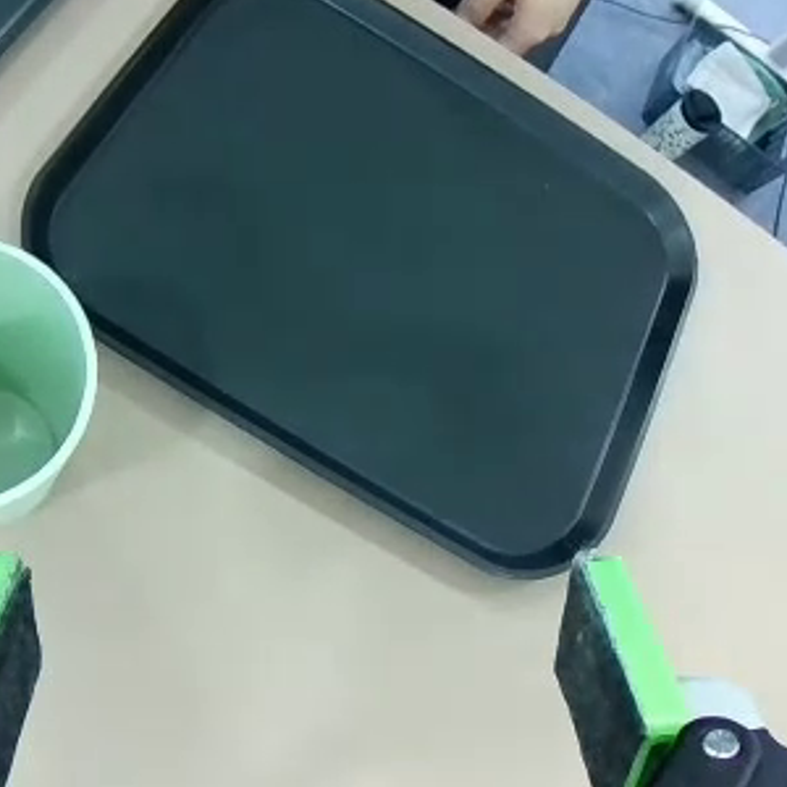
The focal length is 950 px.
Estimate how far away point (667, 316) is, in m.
0.539
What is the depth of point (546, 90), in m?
0.575
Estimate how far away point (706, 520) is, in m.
0.510
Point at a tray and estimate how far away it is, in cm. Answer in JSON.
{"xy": [316, 216], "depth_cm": 50.4}
